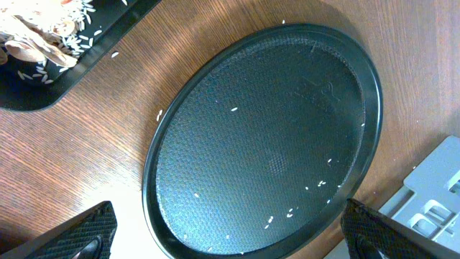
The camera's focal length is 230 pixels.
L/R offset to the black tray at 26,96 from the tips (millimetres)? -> Left by 149 mm.
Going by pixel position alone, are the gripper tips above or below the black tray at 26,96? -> Below.
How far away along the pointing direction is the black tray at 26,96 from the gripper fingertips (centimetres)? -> 9.1 cm.
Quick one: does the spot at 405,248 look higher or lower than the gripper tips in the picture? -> Lower.
